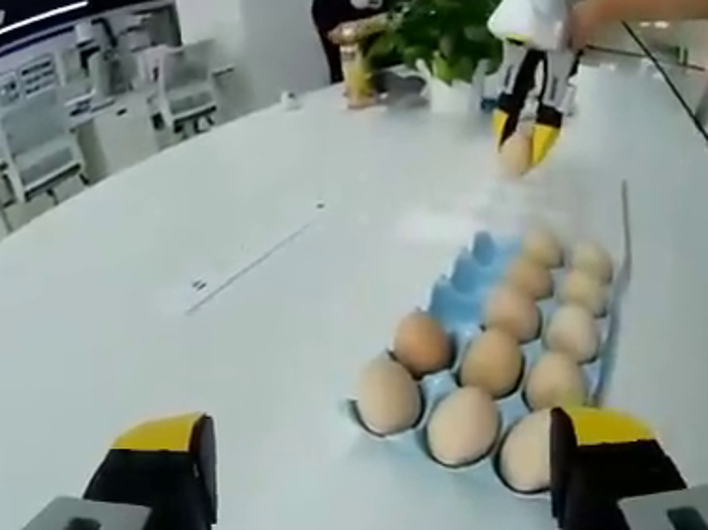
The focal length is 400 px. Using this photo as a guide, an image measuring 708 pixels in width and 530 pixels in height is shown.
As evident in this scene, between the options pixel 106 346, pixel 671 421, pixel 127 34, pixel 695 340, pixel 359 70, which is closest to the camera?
pixel 671 421

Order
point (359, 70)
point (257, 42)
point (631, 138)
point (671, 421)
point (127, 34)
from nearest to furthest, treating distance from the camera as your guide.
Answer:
point (671, 421)
point (631, 138)
point (359, 70)
point (257, 42)
point (127, 34)

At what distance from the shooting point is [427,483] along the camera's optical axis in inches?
8.44

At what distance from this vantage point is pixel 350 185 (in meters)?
0.573

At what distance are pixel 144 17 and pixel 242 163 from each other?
18.479 ft

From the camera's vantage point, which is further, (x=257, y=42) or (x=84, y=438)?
(x=257, y=42)

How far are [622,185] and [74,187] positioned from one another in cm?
251.9

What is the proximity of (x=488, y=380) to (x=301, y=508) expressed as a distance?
0.139 metres

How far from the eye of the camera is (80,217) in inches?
24.81

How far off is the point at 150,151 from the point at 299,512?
8.216 feet

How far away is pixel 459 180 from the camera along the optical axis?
1.798 feet

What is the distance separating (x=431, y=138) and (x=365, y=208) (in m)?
0.292

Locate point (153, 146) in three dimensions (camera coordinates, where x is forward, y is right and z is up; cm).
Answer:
(221.7, -126.9, 71.7)

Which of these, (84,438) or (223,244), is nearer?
(84,438)

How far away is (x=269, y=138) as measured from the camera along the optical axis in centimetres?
84.4

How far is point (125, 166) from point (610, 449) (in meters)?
2.592

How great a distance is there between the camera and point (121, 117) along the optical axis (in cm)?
200.0

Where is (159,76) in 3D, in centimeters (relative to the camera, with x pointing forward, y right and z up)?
(214.9, -127.1, 117.5)

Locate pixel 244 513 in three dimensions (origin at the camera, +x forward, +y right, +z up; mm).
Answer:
(208, -69, -156)

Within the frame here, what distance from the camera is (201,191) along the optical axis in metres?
0.633

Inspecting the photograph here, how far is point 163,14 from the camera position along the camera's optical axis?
4392mm

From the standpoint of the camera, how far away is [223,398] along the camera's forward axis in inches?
11.27

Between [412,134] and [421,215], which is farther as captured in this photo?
[412,134]
